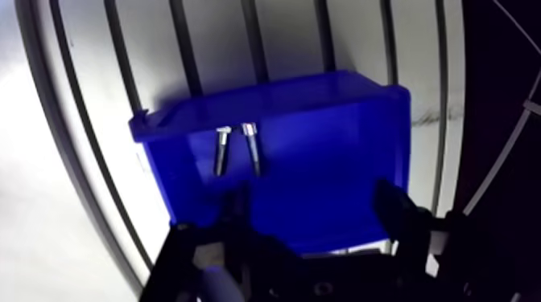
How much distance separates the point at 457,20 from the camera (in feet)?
0.65

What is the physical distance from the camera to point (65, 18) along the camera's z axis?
190mm

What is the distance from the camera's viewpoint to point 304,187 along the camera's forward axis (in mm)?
251

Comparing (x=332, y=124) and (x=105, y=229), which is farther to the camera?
(x=105, y=229)

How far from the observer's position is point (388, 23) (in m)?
0.21

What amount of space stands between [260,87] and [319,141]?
0.07 meters

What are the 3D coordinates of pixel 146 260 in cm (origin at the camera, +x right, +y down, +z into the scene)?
(-11.8, 11.2, 29.5)

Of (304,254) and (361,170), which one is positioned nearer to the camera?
(304,254)

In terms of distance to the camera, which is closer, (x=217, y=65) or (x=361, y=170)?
(x=217, y=65)

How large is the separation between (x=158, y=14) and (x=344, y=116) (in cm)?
15.9

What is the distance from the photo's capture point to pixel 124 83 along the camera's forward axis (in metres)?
0.22

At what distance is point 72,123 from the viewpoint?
8.98 inches

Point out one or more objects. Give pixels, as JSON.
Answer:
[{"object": "blue bin", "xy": [266, 91]}]

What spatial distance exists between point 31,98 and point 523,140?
6.432 ft

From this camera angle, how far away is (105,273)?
0.936 feet

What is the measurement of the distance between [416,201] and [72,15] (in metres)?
0.34

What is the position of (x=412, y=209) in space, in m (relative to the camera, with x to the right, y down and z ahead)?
(0.072, 0.026, 0.131)

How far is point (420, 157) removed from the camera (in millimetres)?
249
